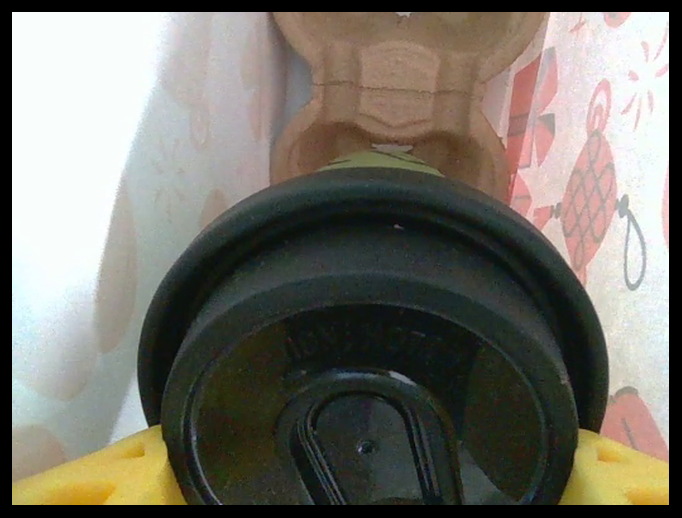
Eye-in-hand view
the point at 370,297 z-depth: 69 mm
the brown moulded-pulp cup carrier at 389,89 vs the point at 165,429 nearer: the point at 165,429
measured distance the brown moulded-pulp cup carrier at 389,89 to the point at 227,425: 160 mm
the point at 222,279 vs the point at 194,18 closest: the point at 222,279
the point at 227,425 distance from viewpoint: 81 mm
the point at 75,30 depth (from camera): 86 mm
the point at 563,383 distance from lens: 72 mm
